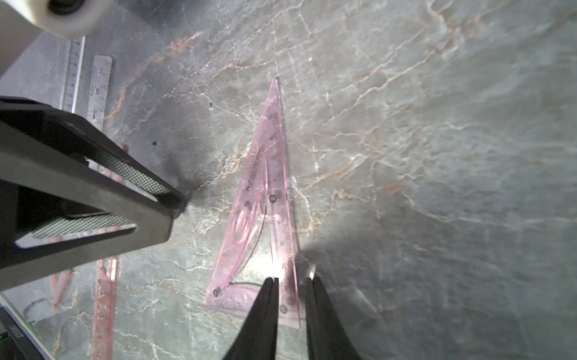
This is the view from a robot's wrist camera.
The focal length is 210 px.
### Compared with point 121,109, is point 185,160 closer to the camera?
yes

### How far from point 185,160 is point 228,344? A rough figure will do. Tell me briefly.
The distance separating point 228,344 and point 185,160 is roughly 111 millimetres.

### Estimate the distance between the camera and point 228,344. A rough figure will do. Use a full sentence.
From where the picture was taken, point 228,344 is about 124 millimetres away.

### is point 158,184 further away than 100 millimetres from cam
yes

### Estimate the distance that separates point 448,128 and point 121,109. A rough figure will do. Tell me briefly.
The 3D distance between point 448,128 and point 121,109 comes to 232 millimetres.

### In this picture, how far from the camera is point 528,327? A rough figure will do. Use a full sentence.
Relative to the camera, point 528,327 sits at a depth of 68 millimetres.

